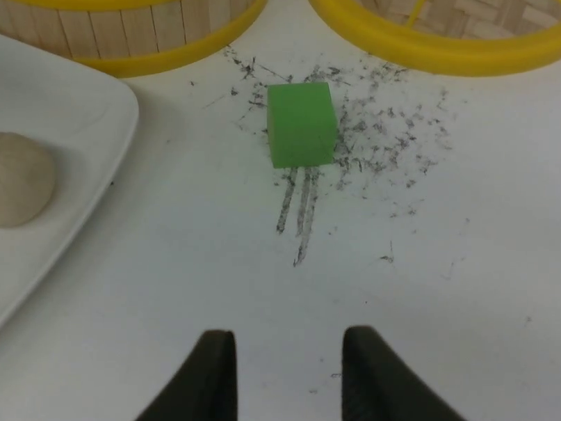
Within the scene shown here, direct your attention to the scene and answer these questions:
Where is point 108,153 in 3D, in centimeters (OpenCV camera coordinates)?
(-9.5, -3.2, 34.8)

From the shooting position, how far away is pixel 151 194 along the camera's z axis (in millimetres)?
352

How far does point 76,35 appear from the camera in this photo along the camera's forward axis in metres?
0.38

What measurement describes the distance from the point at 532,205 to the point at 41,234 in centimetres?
26.6

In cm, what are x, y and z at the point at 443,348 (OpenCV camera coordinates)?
(7.8, 6.6, 30.4)

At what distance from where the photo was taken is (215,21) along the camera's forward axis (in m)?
0.40

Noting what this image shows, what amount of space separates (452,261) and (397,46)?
0.15 meters

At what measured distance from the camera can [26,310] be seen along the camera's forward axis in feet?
1.01

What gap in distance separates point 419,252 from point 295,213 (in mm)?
69

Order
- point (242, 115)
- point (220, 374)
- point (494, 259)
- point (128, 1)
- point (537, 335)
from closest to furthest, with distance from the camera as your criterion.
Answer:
point (220, 374) → point (537, 335) → point (494, 259) → point (128, 1) → point (242, 115)

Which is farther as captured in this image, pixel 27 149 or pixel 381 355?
pixel 27 149

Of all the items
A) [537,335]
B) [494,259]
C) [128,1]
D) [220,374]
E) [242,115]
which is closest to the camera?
[220,374]

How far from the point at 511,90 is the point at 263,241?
0.19m

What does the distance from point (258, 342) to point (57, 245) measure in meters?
0.11

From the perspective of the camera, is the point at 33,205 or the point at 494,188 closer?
the point at 33,205

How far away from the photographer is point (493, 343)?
30.7cm

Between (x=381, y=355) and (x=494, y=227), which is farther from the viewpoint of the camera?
(x=494, y=227)

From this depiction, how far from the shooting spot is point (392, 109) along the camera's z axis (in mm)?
394

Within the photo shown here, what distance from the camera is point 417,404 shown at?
88mm

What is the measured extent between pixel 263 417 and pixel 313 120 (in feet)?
0.51

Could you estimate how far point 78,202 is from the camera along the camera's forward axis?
33.4cm

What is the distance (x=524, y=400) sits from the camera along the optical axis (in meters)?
0.29

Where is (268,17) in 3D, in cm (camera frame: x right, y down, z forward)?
(-0.8, -13.5, 44.2)
